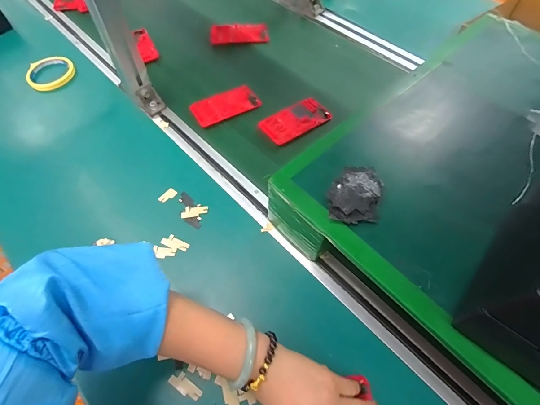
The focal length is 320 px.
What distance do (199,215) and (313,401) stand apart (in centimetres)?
27.9

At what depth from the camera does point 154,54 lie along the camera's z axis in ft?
2.107

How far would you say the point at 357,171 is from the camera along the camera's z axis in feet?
1.209

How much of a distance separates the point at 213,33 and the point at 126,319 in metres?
0.632

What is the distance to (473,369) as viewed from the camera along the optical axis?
288 millimetres

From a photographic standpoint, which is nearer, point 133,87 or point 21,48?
point 133,87

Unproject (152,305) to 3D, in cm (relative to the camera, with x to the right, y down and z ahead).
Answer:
(-10.6, 9.2, 27.9)

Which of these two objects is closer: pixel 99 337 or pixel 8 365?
pixel 8 365

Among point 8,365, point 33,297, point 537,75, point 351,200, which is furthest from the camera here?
point 537,75

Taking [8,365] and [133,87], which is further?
[133,87]

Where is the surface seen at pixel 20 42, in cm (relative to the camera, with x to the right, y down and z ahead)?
(-56.8, -36.4, 68.5)

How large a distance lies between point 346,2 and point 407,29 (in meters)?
0.180

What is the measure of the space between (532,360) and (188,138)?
50.1cm

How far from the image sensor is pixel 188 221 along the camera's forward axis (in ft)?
1.533

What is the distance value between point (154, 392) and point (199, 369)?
55mm

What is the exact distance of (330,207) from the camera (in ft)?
1.162

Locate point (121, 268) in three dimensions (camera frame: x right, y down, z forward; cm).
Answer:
(-13.8, 6.1, 28.5)

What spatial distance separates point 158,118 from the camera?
1.844 ft

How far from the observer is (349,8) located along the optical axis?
84.1cm

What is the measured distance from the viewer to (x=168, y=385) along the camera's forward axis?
361 mm

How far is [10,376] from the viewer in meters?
0.199

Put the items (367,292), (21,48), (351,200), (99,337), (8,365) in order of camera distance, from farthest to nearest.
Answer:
(21,48)
(367,292)
(351,200)
(99,337)
(8,365)

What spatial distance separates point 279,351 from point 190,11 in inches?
28.26
